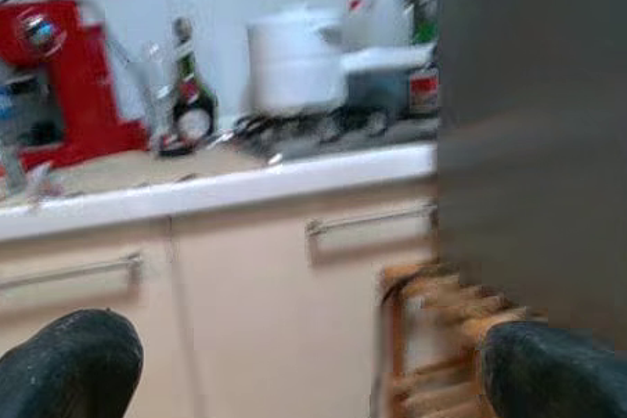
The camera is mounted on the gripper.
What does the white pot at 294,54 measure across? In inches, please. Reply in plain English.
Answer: The white pot at 294,54 is approximately 6.3 in in width.
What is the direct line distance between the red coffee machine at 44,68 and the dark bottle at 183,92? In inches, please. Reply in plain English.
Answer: The 3D distance between the red coffee machine at 44,68 and the dark bottle at 183,92 comes to 9.6 in.
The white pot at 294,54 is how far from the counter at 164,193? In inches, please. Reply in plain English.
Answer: The counter at 164,193 and the white pot at 294,54 sit about 16.2 in from each other.
